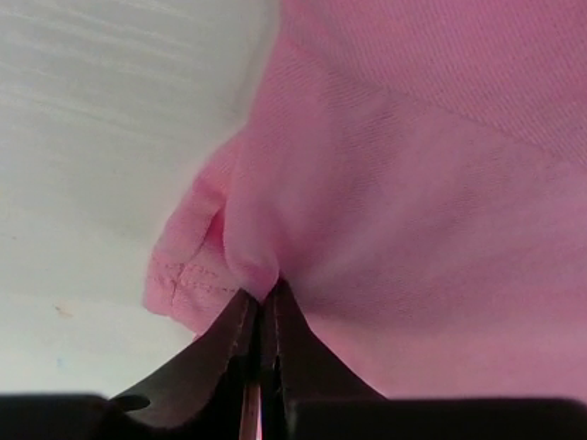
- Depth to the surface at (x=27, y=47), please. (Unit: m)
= 0.099
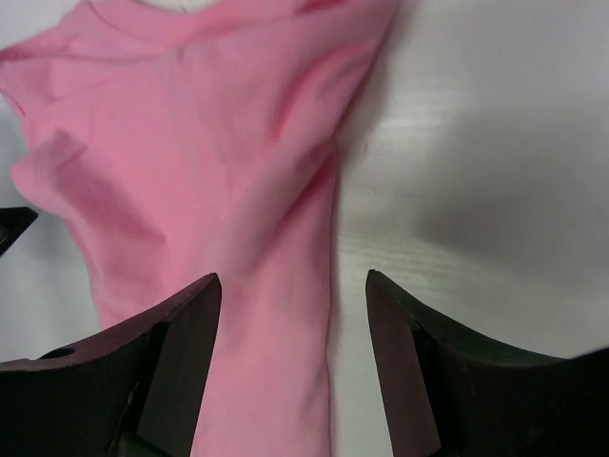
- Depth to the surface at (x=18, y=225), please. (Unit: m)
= 0.322
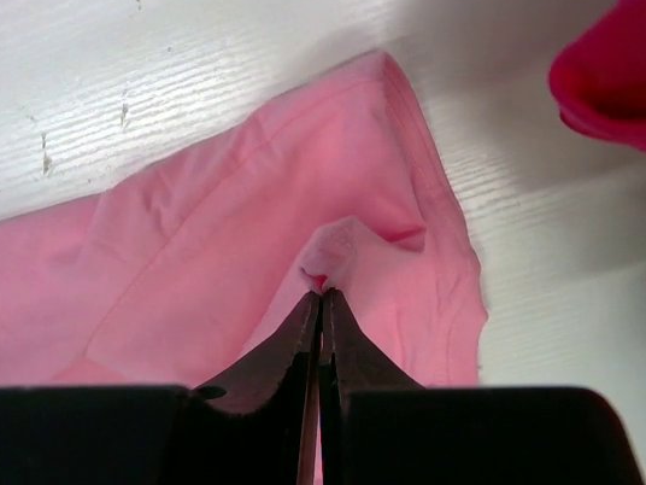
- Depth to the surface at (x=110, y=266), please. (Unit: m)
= 0.232
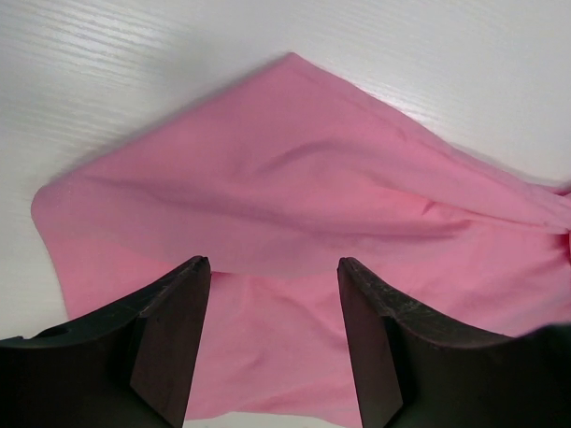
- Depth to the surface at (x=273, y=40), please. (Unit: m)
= 0.219
